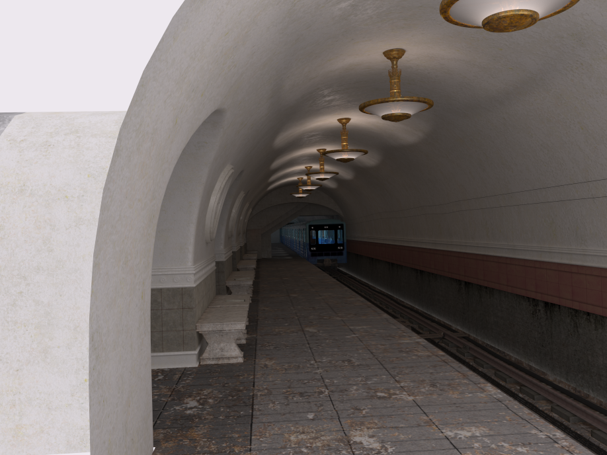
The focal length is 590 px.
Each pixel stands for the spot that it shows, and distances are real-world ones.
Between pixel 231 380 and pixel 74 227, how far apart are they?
108 inches

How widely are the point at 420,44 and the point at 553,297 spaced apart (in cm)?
480

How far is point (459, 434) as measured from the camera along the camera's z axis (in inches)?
181

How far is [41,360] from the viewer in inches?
176

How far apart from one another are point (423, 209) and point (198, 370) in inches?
427

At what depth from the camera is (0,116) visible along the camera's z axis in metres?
5.20

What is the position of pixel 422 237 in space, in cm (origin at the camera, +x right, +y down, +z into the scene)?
(351, 28, 1722)

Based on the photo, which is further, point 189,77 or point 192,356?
point 192,356

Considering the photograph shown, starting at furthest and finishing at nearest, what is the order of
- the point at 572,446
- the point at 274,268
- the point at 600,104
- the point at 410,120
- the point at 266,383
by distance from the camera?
1. the point at 274,268
2. the point at 410,120
3. the point at 600,104
4. the point at 266,383
5. the point at 572,446

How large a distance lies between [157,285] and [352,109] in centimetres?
616

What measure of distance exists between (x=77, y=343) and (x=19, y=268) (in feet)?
2.34

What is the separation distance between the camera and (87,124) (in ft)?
16.7

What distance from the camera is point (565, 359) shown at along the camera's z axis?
9481 mm

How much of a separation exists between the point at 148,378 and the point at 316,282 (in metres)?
13.4

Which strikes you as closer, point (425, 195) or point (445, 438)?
point (445, 438)

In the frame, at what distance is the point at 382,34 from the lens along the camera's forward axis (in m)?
7.08

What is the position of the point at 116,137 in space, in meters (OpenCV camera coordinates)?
(-1.56, -0.76, 4.92)

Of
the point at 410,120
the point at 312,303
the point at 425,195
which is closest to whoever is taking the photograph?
the point at 410,120

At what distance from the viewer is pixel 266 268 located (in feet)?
82.4

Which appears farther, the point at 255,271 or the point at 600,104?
the point at 255,271

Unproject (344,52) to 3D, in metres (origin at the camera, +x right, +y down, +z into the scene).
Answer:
(0.52, -2.25, 7.48)

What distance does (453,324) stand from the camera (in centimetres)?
1506

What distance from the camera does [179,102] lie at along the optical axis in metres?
3.95
